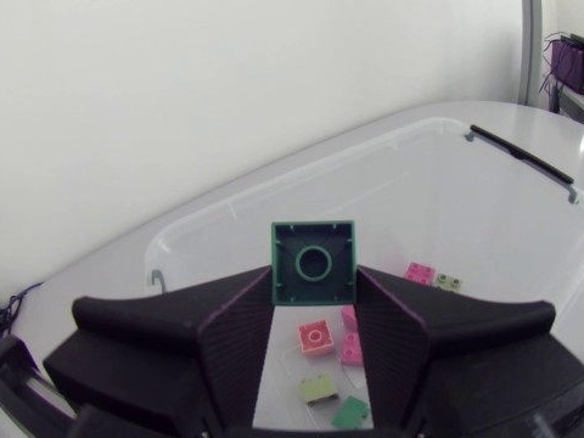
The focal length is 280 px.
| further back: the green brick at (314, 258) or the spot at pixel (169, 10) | The spot at pixel (169, 10). |
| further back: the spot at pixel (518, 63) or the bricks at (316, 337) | The spot at pixel (518, 63). |
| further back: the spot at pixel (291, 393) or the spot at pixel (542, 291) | The spot at pixel (291, 393). |
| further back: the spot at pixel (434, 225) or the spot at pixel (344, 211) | The spot at pixel (434, 225). |
